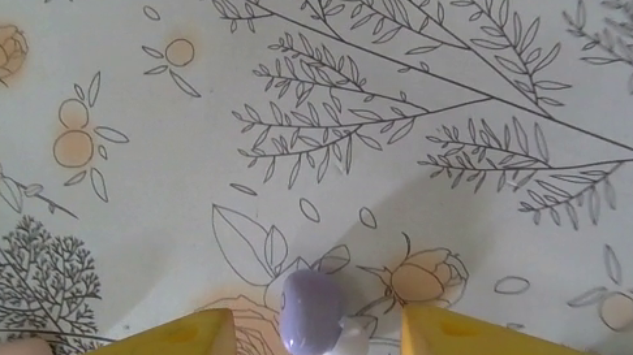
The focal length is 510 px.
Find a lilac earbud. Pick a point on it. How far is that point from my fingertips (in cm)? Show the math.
Where the fingertips would meet: at (318, 332), depth ≈ 9.3 cm
Lilac earbud: at (315, 328), depth ≈ 12.2 cm
Forward = object depth − fingertip depth = 12.2 − 9.3 = 2.9 cm
Right of the fingertips ≈ 0.0 cm
Down from the fingertips ≈ 1.0 cm
Straight-line distance = √(forward² + right² + down²) = √(2.9² + 0.0² + 1.0²) = 3.1 cm
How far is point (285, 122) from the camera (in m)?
0.138
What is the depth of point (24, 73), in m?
0.151
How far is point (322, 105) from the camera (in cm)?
13.7
